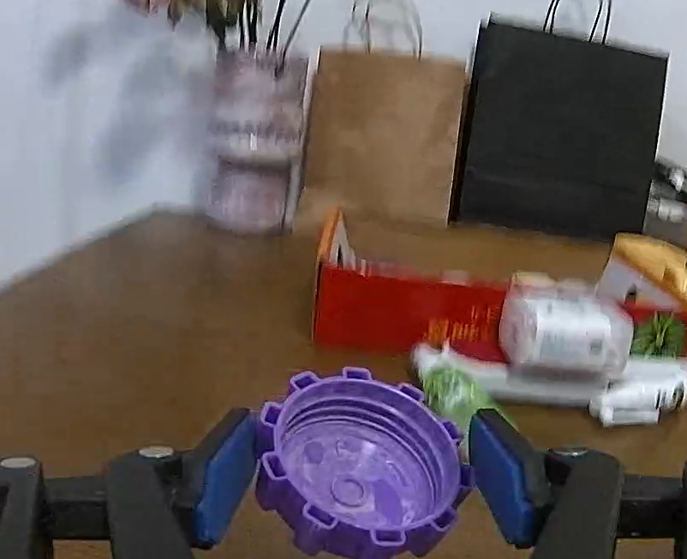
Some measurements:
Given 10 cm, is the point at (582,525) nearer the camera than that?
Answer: Yes.
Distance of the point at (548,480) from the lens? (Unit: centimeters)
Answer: Depth: 10.6 cm.
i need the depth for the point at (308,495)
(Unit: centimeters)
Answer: Somewhere near 13.5 cm.
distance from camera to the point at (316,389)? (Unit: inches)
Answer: Maybe 6.2 in.
